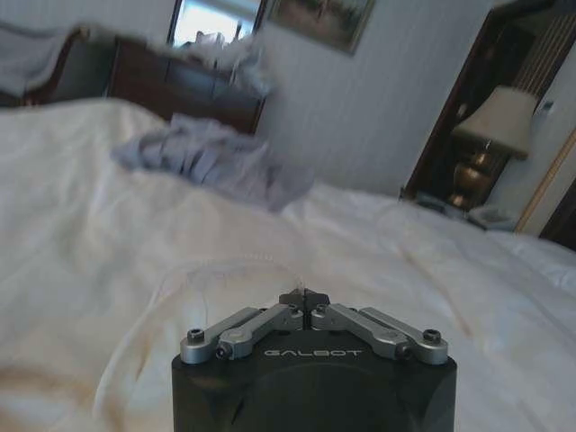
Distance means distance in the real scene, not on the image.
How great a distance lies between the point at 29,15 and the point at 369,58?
2889 millimetres

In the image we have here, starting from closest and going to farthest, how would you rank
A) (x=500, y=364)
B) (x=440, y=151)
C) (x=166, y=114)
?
(x=500, y=364) < (x=166, y=114) < (x=440, y=151)

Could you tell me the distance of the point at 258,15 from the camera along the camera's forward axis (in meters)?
2.93

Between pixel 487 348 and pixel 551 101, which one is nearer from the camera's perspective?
pixel 487 348

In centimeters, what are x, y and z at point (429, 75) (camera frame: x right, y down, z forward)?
(132.4, -129.7, 317.6)

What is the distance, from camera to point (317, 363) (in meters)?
0.11

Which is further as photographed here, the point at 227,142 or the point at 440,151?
the point at 440,151

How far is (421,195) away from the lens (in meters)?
2.15

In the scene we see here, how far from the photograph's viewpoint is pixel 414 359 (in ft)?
0.39

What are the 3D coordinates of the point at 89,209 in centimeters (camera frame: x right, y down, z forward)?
(-29.2, -1.3, 52.9)

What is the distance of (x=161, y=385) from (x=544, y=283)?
3.145 feet

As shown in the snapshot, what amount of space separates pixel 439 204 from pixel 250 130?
152.4cm

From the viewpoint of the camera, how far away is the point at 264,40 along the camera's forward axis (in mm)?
3034

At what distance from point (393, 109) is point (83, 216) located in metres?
3.22

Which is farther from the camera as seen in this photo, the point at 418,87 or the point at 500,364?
the point at 418,87

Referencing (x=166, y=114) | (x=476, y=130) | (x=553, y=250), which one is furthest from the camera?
(x=166, y=114)

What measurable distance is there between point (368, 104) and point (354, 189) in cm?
80.7

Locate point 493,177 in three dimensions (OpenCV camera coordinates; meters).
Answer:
(1.317, -0.253, 2.196)

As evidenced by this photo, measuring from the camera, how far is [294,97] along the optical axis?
3.20m

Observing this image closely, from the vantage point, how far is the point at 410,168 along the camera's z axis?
11.338 ft

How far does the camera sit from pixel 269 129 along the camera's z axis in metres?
3.29

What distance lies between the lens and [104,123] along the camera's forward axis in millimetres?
1027

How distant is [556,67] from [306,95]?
5.970 feet
